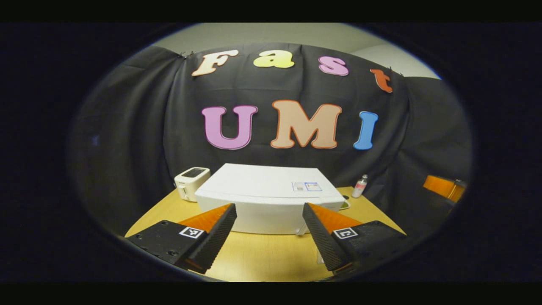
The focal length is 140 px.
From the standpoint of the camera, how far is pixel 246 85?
614 millimetres

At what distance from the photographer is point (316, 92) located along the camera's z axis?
633 millimetres

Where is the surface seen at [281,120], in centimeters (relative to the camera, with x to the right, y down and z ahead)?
(5.0, -18.2, 62.8)

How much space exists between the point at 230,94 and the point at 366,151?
2.712 feet

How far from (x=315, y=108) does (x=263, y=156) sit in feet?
1.285

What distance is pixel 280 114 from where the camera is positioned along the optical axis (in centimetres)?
62.4

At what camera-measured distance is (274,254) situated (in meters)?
0.319

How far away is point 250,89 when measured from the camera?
617 millimetres

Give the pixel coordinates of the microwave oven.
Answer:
(266, 199)

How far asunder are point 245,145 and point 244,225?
42.8cm

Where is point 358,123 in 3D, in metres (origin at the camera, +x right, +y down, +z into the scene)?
(0.478, -0.191, 0.620)

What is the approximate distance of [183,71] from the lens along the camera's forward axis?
58.6cm

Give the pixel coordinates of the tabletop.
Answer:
[258, 258]

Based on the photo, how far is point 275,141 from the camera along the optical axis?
64.8cm

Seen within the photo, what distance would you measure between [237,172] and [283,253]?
38.8cm

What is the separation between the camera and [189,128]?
65.1 cm
